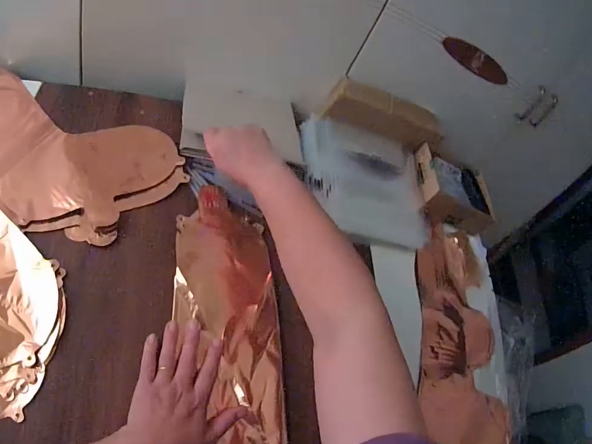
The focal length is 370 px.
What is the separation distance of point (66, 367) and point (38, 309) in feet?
0.23

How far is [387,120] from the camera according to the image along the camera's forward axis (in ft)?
2.08

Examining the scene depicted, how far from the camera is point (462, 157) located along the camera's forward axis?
72.4 centimetres

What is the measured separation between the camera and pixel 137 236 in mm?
418

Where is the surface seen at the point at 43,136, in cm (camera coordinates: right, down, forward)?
(-34.6, -12.4, 41.9)

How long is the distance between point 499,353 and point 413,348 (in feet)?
0.85

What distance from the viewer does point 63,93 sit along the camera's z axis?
47.9cm

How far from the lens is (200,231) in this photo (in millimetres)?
462

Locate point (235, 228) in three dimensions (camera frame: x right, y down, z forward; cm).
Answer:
(-8.1, 0.9, 48.6)

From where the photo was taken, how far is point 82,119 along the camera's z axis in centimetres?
46.5

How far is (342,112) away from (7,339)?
0.59m

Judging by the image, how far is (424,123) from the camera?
0.67m

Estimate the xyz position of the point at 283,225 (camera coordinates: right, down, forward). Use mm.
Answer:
(-13, 4, 381)

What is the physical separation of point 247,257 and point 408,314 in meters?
0.28

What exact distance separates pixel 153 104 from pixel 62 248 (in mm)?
288

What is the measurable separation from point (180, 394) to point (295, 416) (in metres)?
0.16

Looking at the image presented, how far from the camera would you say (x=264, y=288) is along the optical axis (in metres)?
0.46

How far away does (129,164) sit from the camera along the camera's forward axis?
1.497ft
